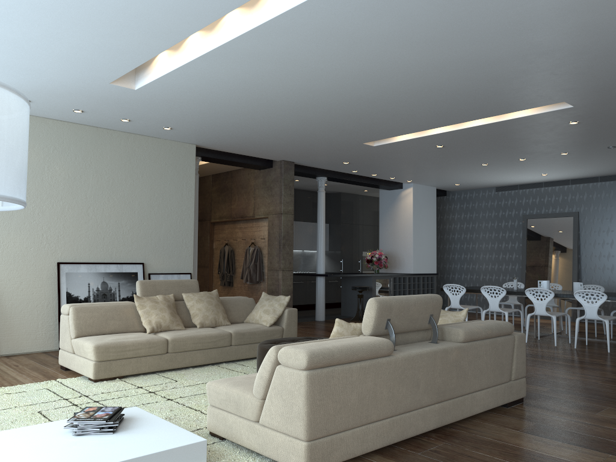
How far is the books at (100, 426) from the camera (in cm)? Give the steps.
Endpoints: (67, 425), (124, 415)
Actual size ≈ 34.2 cm
Apparent size = sqrt((124 - 67)^2 + (425 - 415)^2) = 58 px
Focal length ≈ 530 px
Distance from the camera = focal length * actual size / apparent size = 530 * 34.2 / 58 = 312.5 cm
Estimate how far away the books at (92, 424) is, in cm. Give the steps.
Endpoints: (67, 425), (122, 414)
Actual size ≈ 33.4 cm
Apparent size = sqrt((122 - 67)^2 + (425 - 414)^2) = 56 px
Distance from the camera = focal length * actual size / apparent size = 530 * 33.4 / 56 = 316.1 cm
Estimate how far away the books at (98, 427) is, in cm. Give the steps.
Endpoints: (72, 429), (122, 420)
Actual size ≈ 30.2 cm
Apparent size = sqrt((122 - 72)^2 + (429 - 420)^2) = 51 px
Distance from the camera = focal length * actual size / apparent size = 530 * 30.2 / 51 = 313.8 cm
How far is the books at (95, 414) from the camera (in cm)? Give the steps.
Endpoints: (68, 421), (123, 408)
Actual size ≈ 33.7 cm
Apparent size = sqrt((123 - 68)^2 + (421 - 408)^2) = 57 px
Distance from the camera = focal length * actual size / apparent size = 530 * 33.7 / 57 = 313.4 cm
